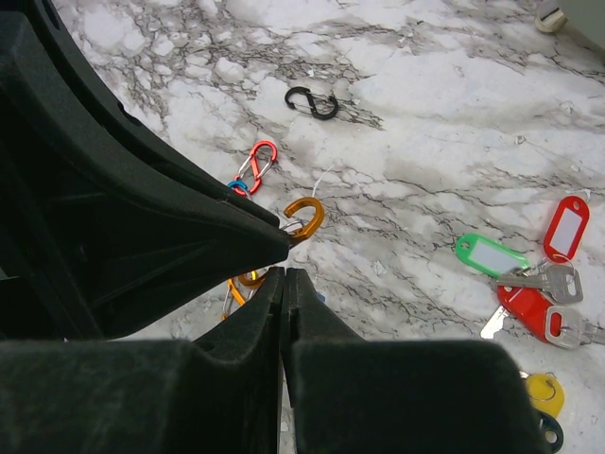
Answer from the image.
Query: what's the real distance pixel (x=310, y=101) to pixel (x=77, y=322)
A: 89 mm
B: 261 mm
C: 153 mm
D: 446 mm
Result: B
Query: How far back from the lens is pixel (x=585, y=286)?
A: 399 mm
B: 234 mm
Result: B
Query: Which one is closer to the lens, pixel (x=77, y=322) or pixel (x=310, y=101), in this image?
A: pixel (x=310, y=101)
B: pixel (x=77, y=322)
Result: B
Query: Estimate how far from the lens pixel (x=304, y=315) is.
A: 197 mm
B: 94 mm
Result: B
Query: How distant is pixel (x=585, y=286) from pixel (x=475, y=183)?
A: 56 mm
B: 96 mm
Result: B
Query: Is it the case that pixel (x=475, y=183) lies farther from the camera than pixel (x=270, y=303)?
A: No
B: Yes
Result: B
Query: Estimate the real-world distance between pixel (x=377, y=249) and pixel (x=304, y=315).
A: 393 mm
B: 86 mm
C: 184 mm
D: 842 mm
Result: C
